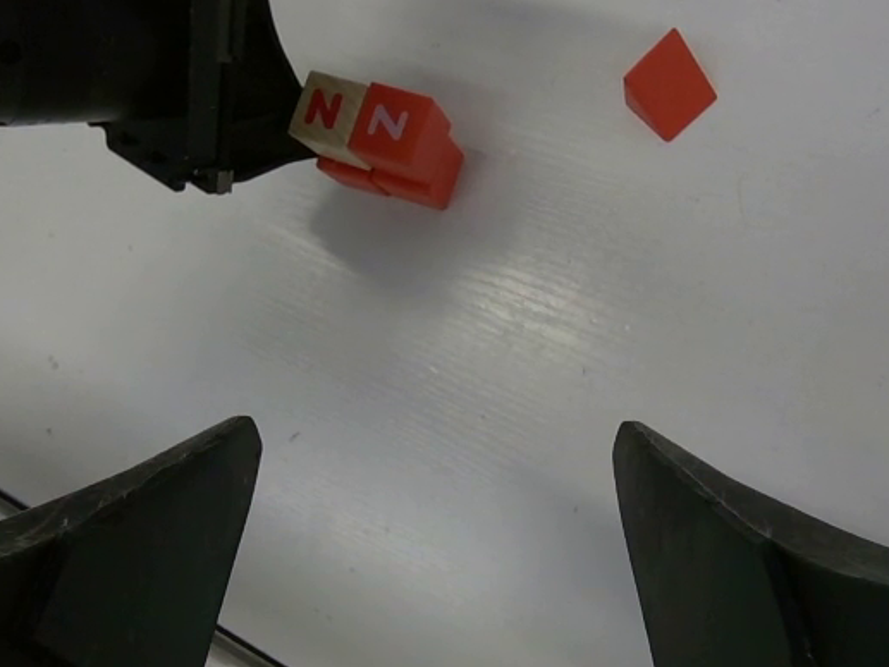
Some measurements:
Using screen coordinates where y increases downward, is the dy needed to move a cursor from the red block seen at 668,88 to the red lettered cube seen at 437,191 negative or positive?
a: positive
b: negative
a
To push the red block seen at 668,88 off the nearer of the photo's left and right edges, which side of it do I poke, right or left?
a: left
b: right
a
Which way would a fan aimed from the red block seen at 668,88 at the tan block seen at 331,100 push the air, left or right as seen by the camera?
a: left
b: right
a
